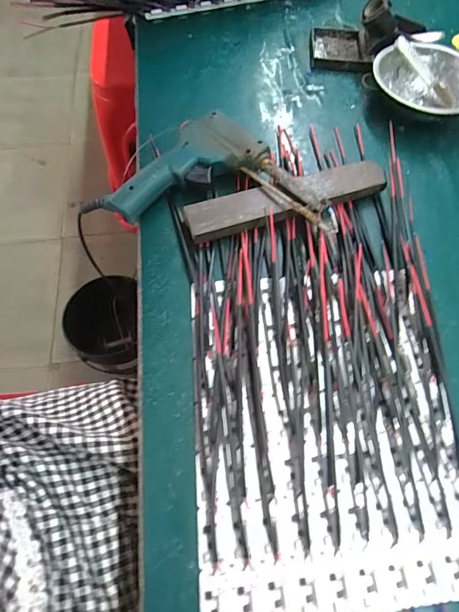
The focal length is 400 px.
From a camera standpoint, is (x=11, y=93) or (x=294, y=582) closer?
(x=294, y=582)

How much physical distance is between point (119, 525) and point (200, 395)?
5.32 inches

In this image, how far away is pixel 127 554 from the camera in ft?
1.116

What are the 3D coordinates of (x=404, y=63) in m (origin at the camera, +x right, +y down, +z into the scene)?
(0.213, -0.295, 0.458)

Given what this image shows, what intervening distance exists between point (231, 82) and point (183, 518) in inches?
17.89

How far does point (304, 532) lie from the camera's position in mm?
272

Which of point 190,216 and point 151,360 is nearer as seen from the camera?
point 151,360

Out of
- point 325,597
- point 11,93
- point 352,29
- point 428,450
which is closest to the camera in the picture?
point 325,597

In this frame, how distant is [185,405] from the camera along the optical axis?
12.30 inches

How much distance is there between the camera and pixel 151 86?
19.05 inches

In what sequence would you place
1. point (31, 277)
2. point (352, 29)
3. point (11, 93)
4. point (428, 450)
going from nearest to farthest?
point (428, 450) < point (352, 29) < point (31, 277) < point (11, 93)

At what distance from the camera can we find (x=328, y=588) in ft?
0.851

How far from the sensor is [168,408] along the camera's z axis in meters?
0.312

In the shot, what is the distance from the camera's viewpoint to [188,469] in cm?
29.2

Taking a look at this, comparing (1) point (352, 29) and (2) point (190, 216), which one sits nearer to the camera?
(2) point (190, 216)

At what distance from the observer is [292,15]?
53.1 cm

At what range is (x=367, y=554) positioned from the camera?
266 millimetres

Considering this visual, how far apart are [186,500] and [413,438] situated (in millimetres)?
172

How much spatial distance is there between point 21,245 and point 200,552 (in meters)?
1.115

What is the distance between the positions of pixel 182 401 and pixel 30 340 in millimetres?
900

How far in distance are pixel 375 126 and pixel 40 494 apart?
48.7 centimetres

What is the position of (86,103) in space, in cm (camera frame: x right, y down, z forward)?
(-44.7, -64.3, 127.4)

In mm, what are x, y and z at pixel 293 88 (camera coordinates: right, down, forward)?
(78, -263, 466)
